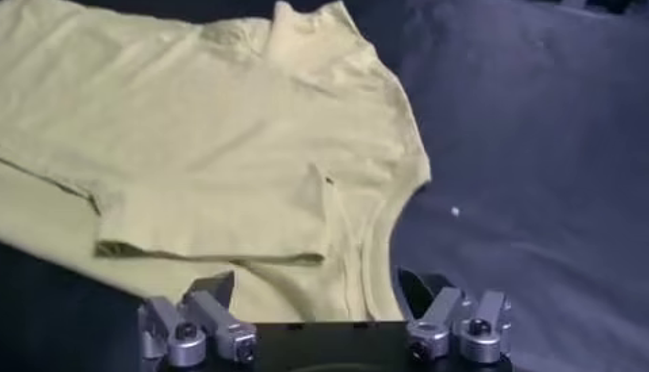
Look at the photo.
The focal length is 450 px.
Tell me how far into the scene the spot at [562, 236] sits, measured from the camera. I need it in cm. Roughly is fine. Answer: Depth: 35 cm.
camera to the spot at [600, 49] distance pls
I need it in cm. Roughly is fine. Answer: Its depth is about 53 cm.
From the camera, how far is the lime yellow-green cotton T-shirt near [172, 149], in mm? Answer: 411 mm, roughly.
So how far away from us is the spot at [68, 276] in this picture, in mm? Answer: The spot at [68, 276] sits about 326 mm away.
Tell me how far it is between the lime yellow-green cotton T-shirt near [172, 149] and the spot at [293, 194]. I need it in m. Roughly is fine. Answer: 0.13 m or so.
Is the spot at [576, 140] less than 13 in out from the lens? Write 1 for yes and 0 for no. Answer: 0
